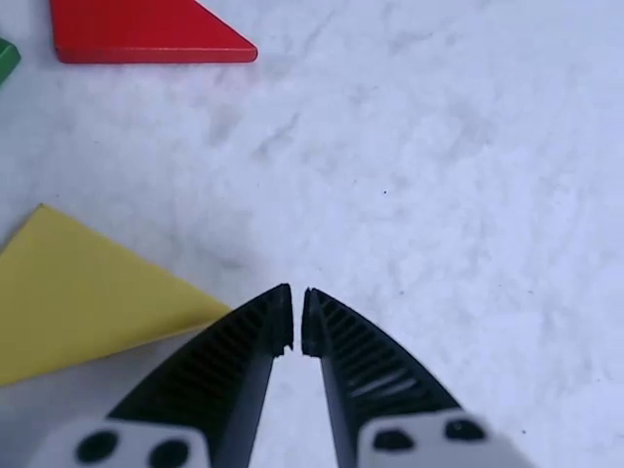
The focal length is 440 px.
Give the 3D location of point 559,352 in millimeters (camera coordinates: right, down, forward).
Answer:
(98, 49, 182)

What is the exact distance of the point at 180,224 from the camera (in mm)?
150

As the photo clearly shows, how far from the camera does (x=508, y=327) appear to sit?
7.02 inches

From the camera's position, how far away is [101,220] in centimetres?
14.3

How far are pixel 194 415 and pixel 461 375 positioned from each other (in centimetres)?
11.5

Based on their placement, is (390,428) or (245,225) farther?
(245,225)

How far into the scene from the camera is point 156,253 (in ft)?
0.477

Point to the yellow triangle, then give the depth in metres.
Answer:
(78,289), 0.131 metres

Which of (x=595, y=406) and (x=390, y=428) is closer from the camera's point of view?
(x=390, y=428)

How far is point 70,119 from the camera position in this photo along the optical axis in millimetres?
147

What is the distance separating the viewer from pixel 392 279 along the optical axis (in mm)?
168

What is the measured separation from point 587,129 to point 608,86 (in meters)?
0.035

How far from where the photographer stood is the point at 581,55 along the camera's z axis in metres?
0.231

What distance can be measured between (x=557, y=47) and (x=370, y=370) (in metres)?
0.212

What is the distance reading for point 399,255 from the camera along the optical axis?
0.563 feet

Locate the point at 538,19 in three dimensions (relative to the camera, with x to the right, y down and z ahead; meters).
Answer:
(0.113, -0.111, 0.228)

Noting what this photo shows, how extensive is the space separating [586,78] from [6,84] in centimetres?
25.7

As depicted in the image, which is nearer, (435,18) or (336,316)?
(336,316)
